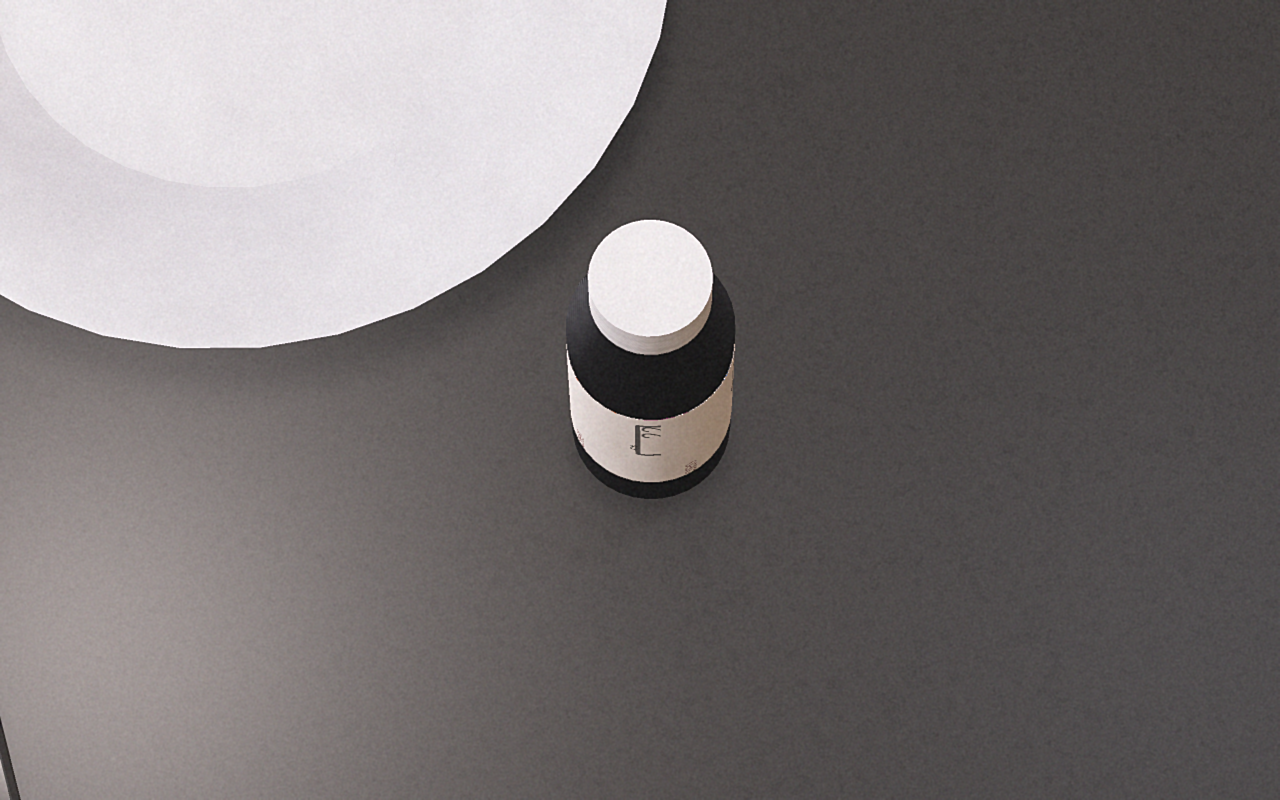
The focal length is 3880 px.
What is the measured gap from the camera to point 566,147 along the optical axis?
3.433 feet

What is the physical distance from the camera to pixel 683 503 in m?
1.030

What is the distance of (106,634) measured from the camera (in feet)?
3.342

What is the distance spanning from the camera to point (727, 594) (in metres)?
1.022

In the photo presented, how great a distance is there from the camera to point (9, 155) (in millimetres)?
1053

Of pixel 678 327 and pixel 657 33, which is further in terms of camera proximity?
pixel 657 33

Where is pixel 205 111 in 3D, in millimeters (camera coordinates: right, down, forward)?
(-119, -79, 1063)

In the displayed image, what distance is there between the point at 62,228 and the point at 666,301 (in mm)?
198

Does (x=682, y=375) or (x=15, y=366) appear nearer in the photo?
(x=682, y=375)

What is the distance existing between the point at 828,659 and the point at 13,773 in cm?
21.4

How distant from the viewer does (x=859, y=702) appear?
101.2 centimetres

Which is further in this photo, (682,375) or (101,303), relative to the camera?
(101,303)

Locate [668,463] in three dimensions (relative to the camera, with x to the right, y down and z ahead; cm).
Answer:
(0.7, 1.6, 100.3)

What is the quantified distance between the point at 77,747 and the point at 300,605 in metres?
0.069

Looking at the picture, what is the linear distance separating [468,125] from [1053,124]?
160 millimetres

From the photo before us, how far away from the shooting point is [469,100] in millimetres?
1060

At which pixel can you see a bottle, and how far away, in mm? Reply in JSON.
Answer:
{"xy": [650, 362], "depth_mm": 946}

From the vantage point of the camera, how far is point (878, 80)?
106.9 centimetres
